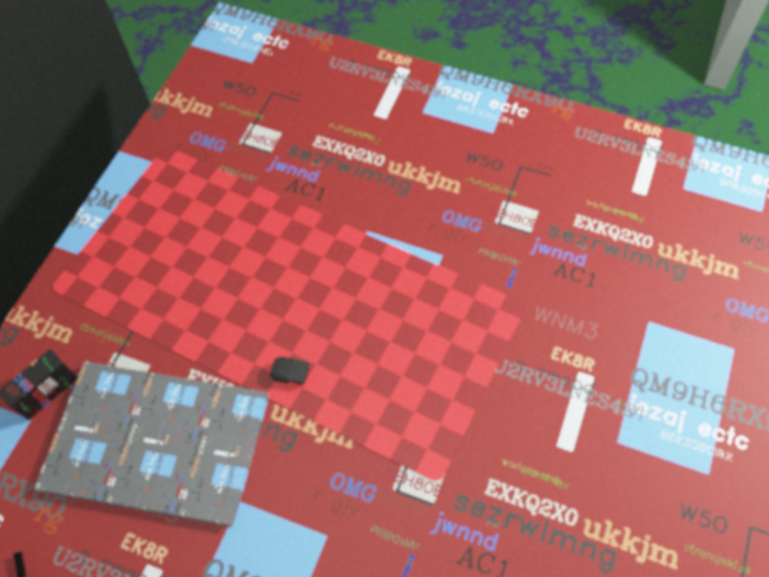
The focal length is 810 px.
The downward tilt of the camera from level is 62°.
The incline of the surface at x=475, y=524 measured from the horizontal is 0°.
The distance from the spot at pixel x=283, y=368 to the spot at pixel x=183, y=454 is 12 cm.
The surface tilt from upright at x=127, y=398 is 90°.
